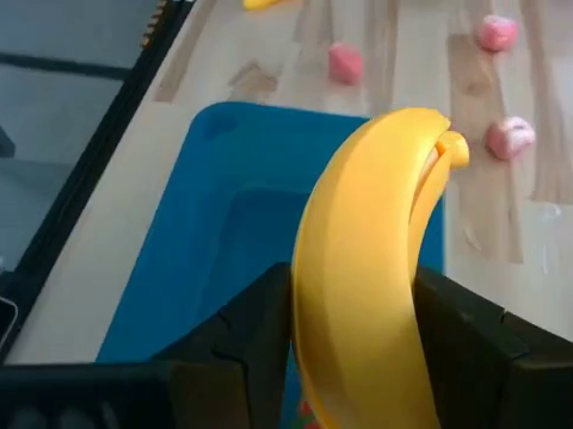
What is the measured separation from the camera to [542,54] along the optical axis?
1.028 ft

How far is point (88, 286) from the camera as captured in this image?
23.0cm

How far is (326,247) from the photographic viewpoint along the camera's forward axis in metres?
0.091

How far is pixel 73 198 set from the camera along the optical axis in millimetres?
259

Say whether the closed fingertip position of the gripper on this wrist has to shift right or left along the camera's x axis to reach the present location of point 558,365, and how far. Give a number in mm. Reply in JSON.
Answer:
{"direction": "right", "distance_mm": 17}

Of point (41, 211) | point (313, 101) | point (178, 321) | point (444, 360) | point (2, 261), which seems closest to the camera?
point (444, 360)

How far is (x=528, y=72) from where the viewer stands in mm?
302

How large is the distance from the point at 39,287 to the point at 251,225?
122 millimetres

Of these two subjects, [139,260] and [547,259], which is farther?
[547,259]

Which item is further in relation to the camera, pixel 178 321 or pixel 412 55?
pixel 412 55

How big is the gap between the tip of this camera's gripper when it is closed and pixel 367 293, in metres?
0.022

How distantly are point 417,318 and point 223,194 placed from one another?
0.565ft

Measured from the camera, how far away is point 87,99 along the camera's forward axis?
0.343 m

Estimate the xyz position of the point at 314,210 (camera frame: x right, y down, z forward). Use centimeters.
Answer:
(0.7, -0.1, 9.8)

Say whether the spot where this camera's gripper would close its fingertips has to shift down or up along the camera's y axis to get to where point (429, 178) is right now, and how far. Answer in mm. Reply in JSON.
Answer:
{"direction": "up", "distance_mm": 28}

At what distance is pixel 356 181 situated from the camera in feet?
0.314

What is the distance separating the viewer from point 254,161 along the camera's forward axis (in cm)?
22.7

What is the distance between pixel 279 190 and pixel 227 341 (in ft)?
0.601

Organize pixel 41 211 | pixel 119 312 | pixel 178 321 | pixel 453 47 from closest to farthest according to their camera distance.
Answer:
pixel 119 312 < pixel 178 321 < pixel 41 211 < pixel 453 47

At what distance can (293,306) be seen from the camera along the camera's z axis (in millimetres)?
95

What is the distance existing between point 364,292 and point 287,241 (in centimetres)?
15.0

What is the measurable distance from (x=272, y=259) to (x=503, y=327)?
6.74 inches

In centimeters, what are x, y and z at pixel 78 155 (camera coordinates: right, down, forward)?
(-15.7, -4.5, 30.8)

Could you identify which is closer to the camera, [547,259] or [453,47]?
[547,259]

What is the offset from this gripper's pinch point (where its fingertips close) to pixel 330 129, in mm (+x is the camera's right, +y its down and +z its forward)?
(3, -62, 92)

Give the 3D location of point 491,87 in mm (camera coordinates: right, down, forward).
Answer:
(163, -102, 296)
